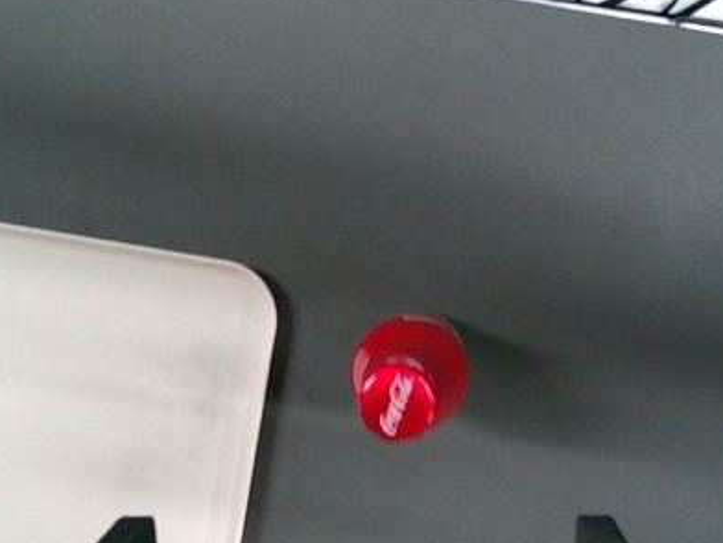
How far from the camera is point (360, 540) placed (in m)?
0.415

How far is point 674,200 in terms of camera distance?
1.319ft

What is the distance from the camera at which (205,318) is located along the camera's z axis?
426mm

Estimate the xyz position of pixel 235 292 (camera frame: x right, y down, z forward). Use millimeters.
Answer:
(-74, 13, 424)

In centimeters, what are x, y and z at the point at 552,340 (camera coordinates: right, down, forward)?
(11.1, 4.0, 40.7)

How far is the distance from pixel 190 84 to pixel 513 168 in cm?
19.7

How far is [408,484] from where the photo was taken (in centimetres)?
41.3

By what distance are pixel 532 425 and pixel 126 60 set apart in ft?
1.061

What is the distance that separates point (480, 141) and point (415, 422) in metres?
0.225

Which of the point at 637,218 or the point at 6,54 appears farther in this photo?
the point at 6,54

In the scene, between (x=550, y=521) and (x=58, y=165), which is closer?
(x=550, y=521)

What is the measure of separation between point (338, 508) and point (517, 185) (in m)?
0.216

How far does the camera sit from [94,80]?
436 millimetres

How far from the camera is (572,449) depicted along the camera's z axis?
1.327 ft

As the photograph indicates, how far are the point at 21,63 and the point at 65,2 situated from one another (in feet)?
0.149

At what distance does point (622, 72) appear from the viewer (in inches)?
16.00

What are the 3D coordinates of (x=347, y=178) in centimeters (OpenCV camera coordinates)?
(-0.8, -5.4, 42.0)

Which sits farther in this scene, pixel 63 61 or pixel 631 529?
pixel 63 61

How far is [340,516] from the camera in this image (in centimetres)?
41.6

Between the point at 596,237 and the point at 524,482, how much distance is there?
14.9cm

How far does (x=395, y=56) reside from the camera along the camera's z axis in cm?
41.9
